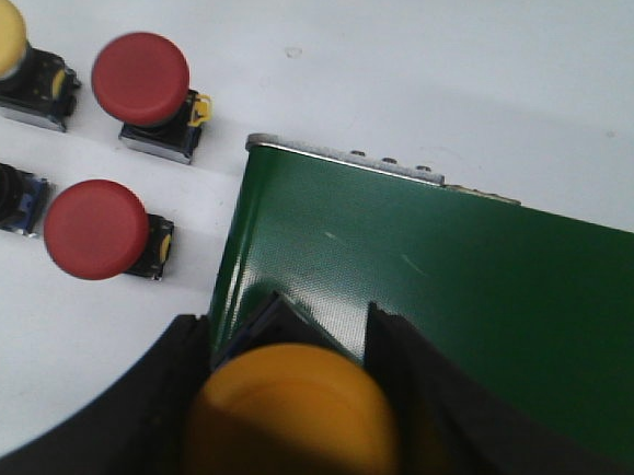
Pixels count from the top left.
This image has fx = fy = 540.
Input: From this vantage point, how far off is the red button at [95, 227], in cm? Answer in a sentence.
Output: The red button at [95, 227] has a depth from the camera of 20.2 cm.
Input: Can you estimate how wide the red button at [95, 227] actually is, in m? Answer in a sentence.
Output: Edge to edge, the red button at [95, 227] spans 0.037 m.
